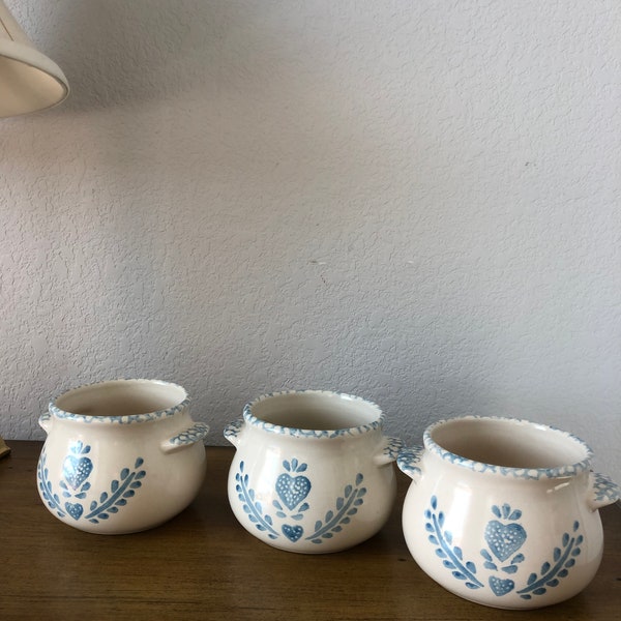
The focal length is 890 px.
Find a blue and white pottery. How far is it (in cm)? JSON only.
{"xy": [312, 471], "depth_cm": 74.2}
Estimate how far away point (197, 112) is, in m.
0.916
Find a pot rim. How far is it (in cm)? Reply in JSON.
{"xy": [508, 469], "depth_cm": 67.5}
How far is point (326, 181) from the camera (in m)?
0.917
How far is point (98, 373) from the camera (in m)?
0.982
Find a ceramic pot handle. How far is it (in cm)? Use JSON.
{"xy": [185, 438], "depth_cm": 79.6}
